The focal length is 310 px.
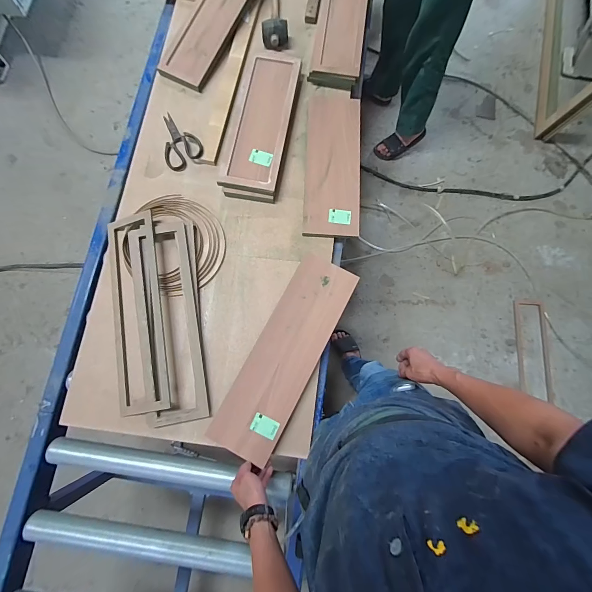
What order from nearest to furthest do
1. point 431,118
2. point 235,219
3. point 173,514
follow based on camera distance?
point 235,219
point 173,514
point 431,118

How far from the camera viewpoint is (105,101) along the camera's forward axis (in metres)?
1.705

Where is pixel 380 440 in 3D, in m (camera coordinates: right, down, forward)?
(0.110, 0.187, 0.402)

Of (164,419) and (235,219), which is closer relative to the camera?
(164,419)

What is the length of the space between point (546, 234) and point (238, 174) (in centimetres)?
162.9

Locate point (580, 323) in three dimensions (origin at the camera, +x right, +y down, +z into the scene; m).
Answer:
(1.426, 0.137, 1.548)

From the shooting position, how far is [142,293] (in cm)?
78.9

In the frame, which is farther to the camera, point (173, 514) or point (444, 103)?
point (444, 103)

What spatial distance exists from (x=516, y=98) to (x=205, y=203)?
78.90 inches

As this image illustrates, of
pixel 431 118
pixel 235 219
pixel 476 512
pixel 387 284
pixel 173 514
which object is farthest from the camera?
pixel 431 118

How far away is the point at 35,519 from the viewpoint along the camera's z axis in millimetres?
743

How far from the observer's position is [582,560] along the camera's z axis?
0.628 feet

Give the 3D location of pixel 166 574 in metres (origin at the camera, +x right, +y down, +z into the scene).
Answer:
(-0.632, 1.362, 1.513)

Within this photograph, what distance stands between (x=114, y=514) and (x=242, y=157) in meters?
1.281

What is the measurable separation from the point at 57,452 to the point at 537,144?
8.157 feet

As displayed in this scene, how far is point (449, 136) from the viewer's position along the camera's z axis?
1686 millimetres

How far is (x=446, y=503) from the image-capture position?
27.5 cm

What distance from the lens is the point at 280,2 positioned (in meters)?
1.057

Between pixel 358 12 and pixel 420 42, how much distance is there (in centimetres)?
37.3

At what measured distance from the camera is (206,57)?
96.2cm

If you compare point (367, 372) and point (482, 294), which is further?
point (482, 294)

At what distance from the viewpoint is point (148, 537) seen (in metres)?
0.733

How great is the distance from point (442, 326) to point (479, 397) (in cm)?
105.4
